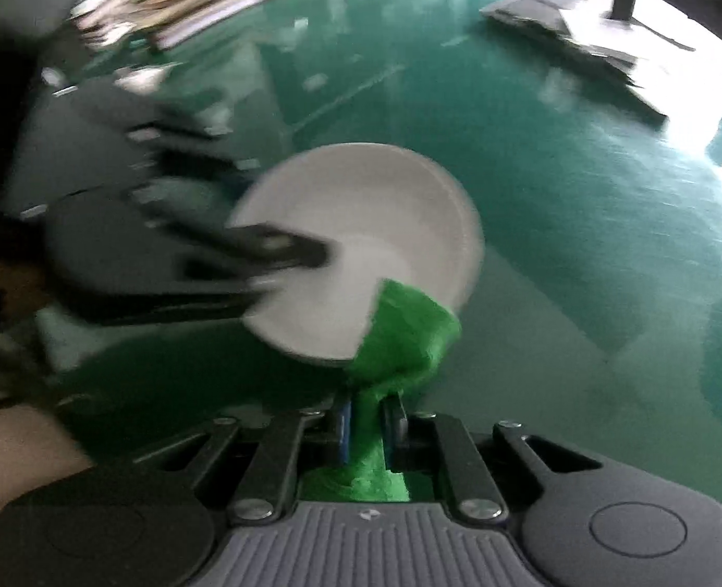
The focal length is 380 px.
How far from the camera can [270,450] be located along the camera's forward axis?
0.237 ft

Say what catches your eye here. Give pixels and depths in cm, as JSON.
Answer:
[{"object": "green cloth", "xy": [407, 336], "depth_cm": 12.3}]

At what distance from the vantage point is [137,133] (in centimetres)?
13.2

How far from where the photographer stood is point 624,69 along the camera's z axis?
26.0 cm

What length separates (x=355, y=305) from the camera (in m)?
0.189

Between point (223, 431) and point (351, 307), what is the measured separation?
0.116 metres

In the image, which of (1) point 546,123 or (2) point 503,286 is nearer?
(2) point 503,286

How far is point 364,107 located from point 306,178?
12.8 centimetres

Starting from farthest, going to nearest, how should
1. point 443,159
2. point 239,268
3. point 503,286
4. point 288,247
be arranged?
1. point 443,159
2. point 503,286
3. point 288,247
4. point 239,268

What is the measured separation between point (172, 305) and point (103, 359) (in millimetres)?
164

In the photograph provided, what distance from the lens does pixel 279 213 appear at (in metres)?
0.192

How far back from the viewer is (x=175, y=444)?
2.79 inches

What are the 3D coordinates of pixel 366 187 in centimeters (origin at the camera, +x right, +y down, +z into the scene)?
(0.3, -5.5, 19.5)

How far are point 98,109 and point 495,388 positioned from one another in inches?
8.88

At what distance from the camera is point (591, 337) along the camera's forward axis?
192mm

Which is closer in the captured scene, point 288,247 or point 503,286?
point 288,247

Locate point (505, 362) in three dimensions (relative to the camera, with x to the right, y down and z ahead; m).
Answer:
(0.076, 0.036, 0.193)

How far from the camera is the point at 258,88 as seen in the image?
0.307 metres
